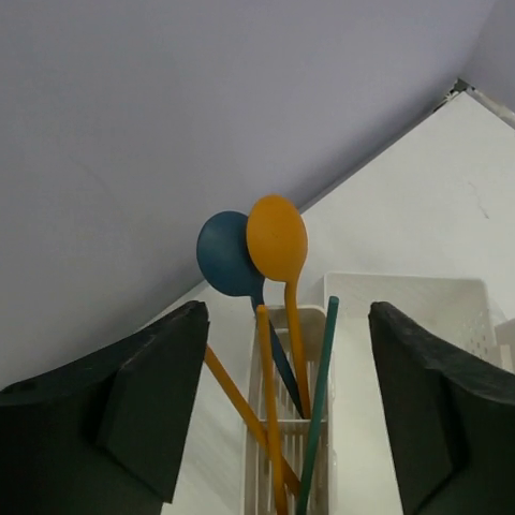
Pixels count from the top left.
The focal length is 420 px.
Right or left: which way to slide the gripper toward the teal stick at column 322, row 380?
Right.
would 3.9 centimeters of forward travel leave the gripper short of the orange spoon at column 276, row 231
Yes.
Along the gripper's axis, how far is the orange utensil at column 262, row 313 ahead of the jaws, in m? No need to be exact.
About 0.04 meters.
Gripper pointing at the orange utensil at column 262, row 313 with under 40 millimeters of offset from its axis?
No.
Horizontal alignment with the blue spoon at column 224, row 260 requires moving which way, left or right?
Left.
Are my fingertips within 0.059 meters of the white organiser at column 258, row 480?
No.
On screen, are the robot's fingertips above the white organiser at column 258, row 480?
Yes.
